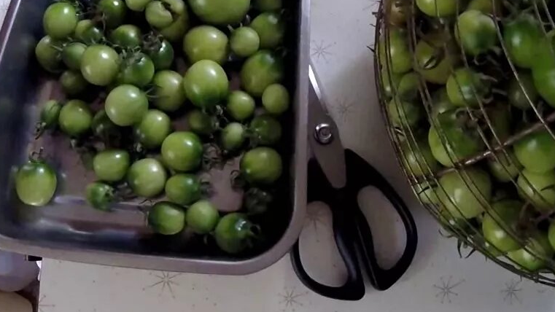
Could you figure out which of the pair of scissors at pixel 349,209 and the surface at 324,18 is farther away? The surface at 324,18
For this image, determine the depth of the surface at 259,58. 62.9 centimetres
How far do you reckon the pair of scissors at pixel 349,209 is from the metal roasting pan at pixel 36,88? 31.0 centimetres
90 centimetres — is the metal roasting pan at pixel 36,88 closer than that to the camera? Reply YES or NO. YES
